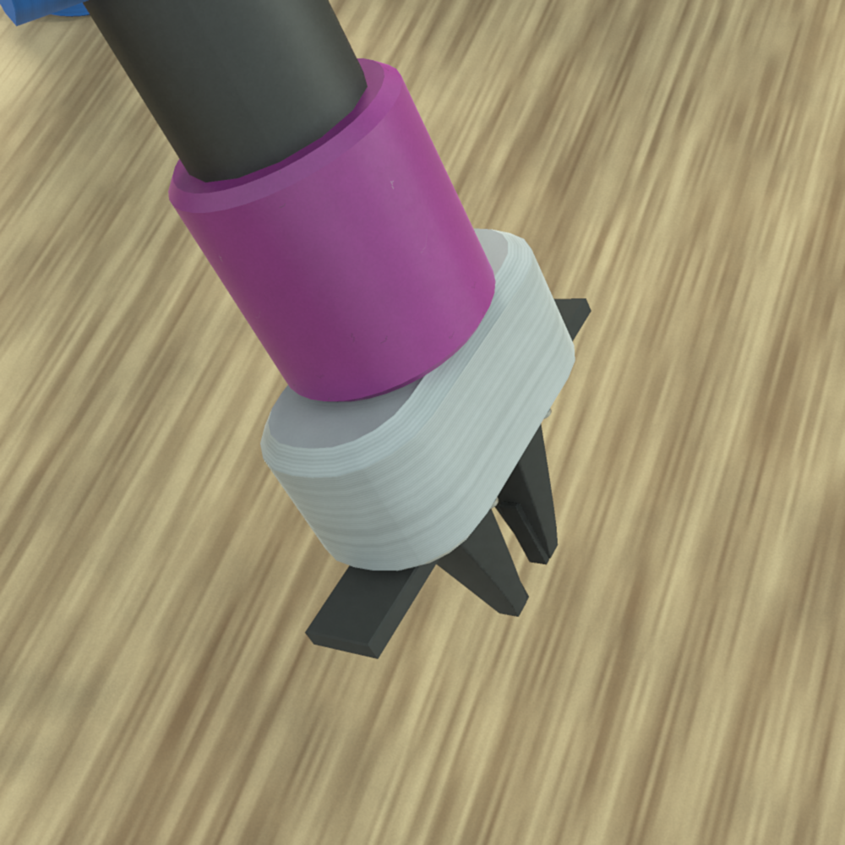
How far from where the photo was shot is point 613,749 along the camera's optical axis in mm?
416

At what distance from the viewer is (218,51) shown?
0.763 feet

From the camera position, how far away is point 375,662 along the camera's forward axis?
43.1cm

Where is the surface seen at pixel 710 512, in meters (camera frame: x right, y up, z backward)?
(0.114, -0.036, -0.461)

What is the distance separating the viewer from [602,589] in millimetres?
446

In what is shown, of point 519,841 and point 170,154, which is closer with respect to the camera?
point 519,841

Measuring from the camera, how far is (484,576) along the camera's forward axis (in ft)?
1.08

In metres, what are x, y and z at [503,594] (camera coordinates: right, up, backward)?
(0.023, -0.050, -0.336)

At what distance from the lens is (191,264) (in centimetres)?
51.9

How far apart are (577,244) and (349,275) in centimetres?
28.6

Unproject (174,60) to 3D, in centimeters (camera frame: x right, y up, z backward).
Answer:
(-5.0, 7.3, -23.4)

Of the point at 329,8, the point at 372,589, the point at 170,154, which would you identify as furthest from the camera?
the point at 170,154

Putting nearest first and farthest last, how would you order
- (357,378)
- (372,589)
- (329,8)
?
(329,8), (357,378), (372,589)

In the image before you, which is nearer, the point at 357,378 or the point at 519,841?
the point at 357,378

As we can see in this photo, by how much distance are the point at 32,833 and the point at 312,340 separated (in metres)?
0.23

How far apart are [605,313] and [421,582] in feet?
0.79

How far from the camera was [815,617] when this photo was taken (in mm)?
440

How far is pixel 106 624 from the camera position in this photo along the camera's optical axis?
0.44m

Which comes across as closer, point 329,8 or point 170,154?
point 329,8

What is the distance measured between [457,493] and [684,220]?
293 mm

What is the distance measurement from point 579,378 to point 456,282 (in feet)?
0.74

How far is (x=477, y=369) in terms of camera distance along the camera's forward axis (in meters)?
0.29
